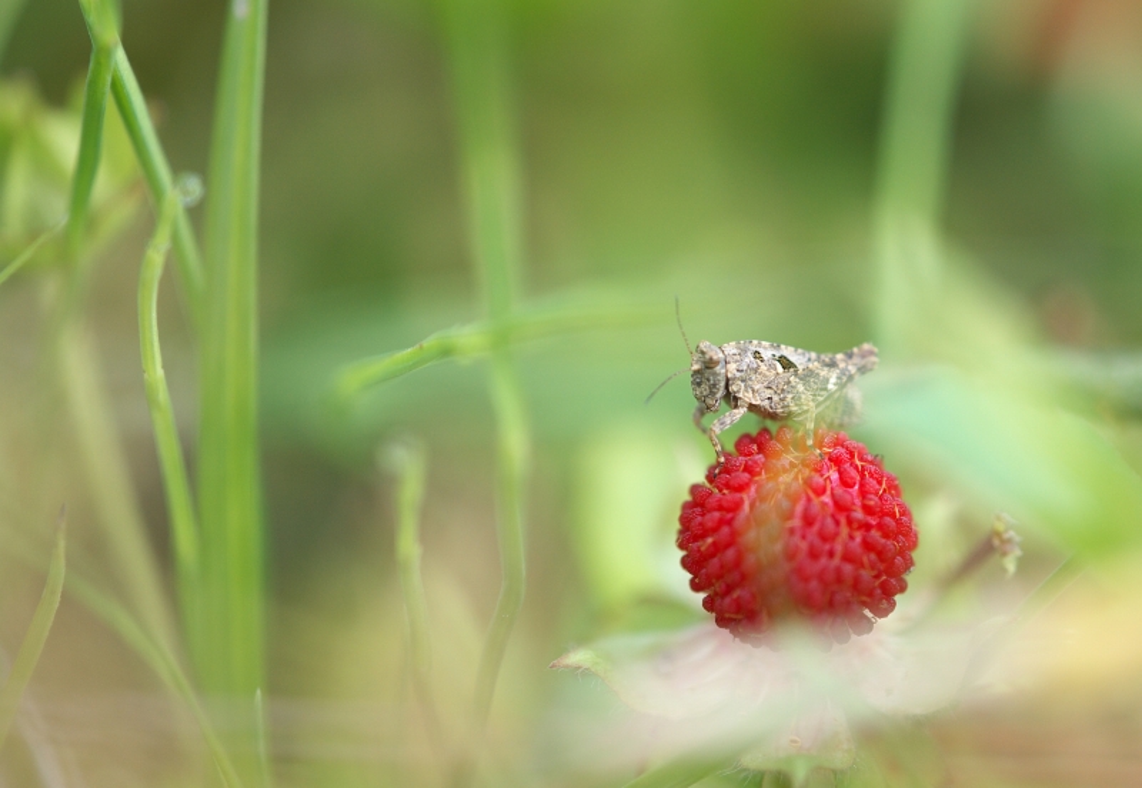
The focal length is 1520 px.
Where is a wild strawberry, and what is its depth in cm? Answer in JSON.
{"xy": [798, 536], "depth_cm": 7.6}
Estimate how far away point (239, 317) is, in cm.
8.6
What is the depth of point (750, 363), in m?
0.089
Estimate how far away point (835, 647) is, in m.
0.079
